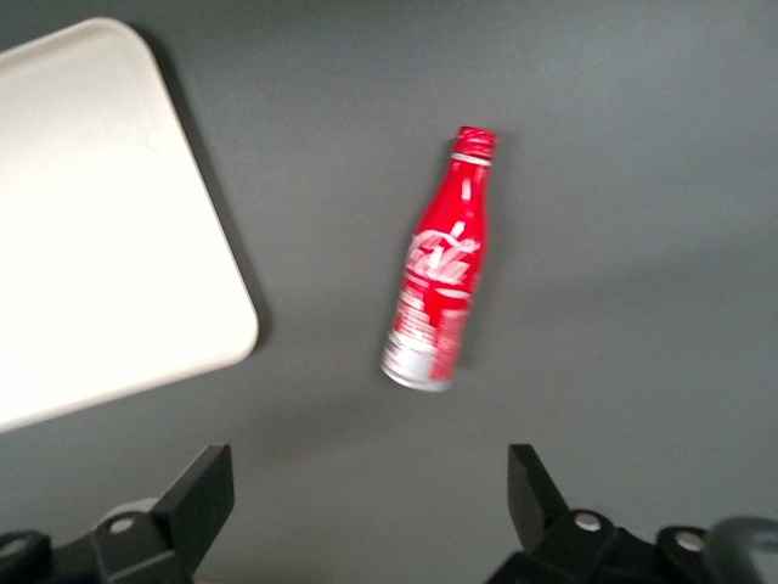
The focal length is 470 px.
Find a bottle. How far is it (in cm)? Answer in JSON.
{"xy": [444, 260], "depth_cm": 31.5}
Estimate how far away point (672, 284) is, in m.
0.363
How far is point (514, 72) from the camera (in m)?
0.330
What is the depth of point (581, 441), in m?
0.399
